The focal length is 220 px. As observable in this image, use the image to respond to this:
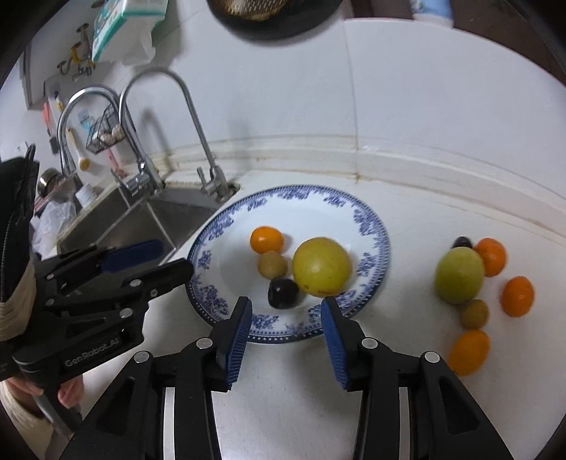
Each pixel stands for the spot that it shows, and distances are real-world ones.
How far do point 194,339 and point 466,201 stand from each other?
1.265 feet

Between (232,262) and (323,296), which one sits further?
(232,262)

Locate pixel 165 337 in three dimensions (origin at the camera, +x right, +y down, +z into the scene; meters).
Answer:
(-0.120, 0.093, 0.179)

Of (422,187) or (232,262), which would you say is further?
(422,187)

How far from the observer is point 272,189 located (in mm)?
307

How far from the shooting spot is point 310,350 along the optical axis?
0.154 meters

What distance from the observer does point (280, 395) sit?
0.132m

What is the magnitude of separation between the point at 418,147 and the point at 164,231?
1.442 feet

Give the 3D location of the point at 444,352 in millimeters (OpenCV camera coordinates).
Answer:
(125, 87, 123)

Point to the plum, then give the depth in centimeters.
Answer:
[283, 292], 17.7 centimeters

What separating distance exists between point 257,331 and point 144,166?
0.518 m

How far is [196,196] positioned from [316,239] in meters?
0.331

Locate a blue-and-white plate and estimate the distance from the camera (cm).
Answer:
[318,193], 28.4 cm

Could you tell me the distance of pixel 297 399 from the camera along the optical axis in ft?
0.420

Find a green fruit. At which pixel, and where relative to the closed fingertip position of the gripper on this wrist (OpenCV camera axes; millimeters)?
(459, 275), offset (136, -11, 3)

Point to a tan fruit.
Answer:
[475, 314]

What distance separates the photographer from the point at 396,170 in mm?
279

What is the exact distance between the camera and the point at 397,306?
164 mm

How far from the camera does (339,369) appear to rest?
7.4cm

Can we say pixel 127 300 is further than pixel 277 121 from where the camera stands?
No

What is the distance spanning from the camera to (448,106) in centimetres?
18.1
